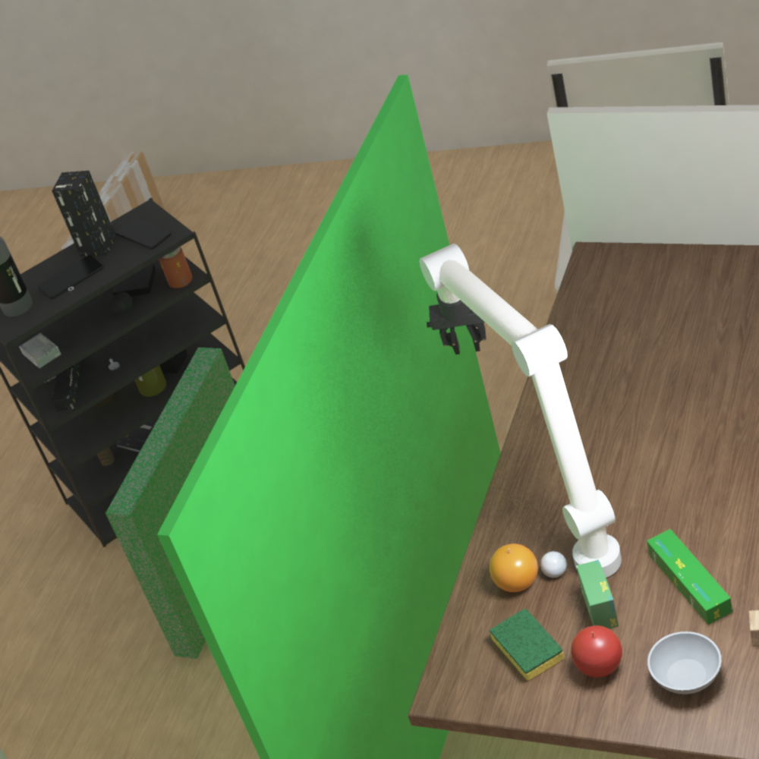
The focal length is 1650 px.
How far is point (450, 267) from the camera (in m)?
2.707
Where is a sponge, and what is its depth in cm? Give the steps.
Location: (527, 644)
Edges: (509, 658), (544, 629)
Apparent size = √((544 - 509)² + (658 - 629)²) = 45 px
Actual size ≈ 7.5 cm
Depth = focal length · actual size / apparent size = 1650 · 7.5 / 45 = 275.0 cm
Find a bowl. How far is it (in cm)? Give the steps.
Location: (684, 662)
Edges: (647, 662), (720, 662)
Apparent size = 720 - 647 = 73 px
Actual size ≈ 10.9 cm
Depth = focal length · actual size / apparent size = 1650 · 10.9 / 73 = 246.4 cm
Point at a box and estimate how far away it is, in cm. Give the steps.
Location: (689, 577)
Edges: (677, 586), (702, 565)
Apparent size = √((702 - 677)² + (586 - 565)²) = 33 px
Actual size ≈ 5.3 cm
Depth = focal length · actual size / apparent size = 1650 · 5.3 / 33 = 265.0 cm
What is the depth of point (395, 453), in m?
3.271
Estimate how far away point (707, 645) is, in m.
2.518
